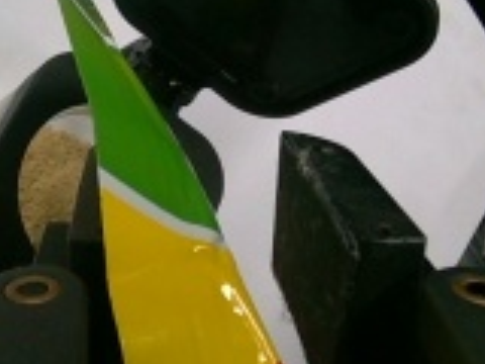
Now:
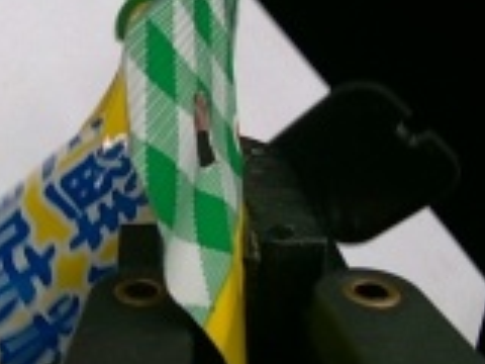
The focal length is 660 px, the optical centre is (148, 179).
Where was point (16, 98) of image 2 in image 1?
out of view
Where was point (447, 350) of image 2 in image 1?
on the gripper
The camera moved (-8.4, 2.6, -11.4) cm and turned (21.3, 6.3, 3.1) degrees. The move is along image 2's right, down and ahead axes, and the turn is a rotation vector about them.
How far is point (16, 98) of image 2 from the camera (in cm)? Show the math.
In image 1: out of view, so can't triangulate
Estimated depth ~ 37.1 cm
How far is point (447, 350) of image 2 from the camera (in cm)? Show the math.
In image 1: it moves with the camera, so can't triangulate
Estimated depth ~ 6.5 cm
